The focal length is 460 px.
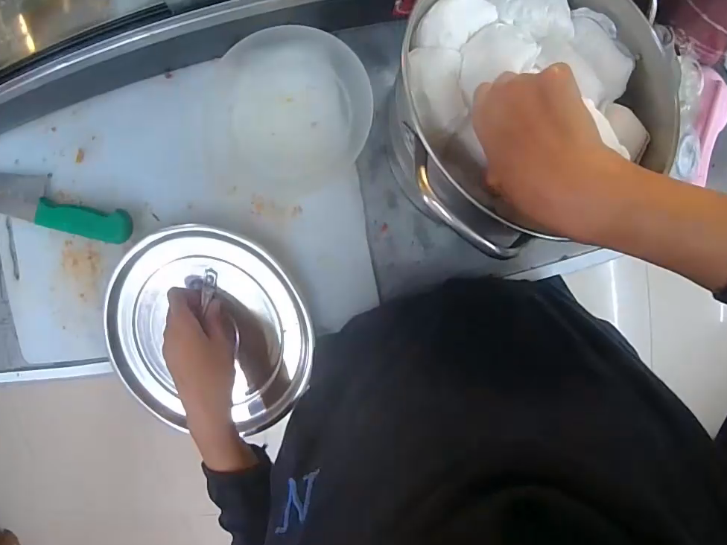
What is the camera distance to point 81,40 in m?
0.290

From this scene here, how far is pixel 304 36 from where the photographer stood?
380mm

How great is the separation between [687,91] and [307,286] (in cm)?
46.1

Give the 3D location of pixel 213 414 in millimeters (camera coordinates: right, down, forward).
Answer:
(-123, 122, 359)

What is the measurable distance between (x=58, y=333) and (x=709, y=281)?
59.3cm

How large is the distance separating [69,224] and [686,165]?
652 millimetres

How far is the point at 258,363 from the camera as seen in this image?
459mm

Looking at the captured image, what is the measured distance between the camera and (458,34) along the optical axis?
0.300m

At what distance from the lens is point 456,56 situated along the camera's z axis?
0.305 m

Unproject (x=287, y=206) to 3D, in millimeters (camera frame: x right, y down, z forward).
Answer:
(-73, -63, 437)

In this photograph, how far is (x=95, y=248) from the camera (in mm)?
437

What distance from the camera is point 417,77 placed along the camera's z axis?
300 mm

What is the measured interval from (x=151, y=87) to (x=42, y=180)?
0.553 ft

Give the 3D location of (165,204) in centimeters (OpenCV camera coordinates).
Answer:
(-20.0, -6.5, 43.1)

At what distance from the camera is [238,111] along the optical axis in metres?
0.425

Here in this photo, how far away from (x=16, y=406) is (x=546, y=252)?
1.729m

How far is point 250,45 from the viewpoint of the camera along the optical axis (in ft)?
1.228
